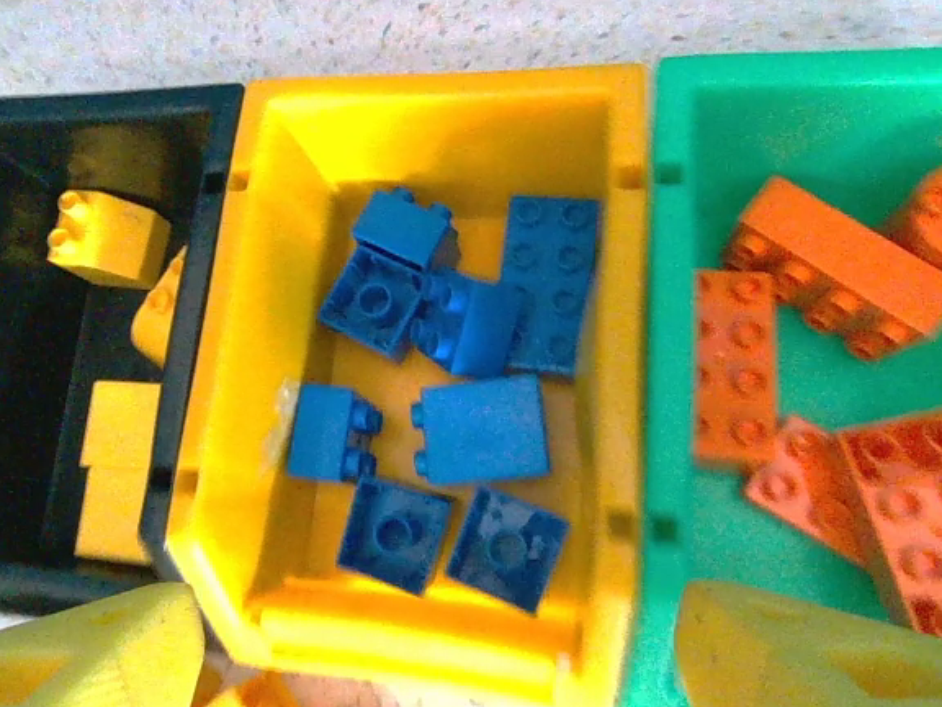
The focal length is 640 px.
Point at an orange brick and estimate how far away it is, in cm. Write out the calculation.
Position in the image: (736, 387)
Edge pixels: (734, 467), (738, 272)
Size in pixels = √((738 − 734)² + (467 − 272)²) = 195 px
True size ≈ 6.2 cm
Depth = focal length × true size ÷ size in pixels = 640 × 6.2 ÷ 195 = 20.3 cm
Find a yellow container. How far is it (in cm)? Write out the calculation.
Position in the image: (475, 141)
Edge pixels: (398, 678), (414, 76)
Size in pixels = √((414 − 398)² + (678 − 76)²) = 602 px
True size ≈ 17.7 cm
Depth = focal length × true size ÷ size in pixels = 640 × 17.7 ÷ 602 = 18.8 cm
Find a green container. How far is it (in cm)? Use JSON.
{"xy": [852, 125], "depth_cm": 16.8}
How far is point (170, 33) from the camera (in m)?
0.31
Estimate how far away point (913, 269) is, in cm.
18.6
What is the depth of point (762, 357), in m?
0.20
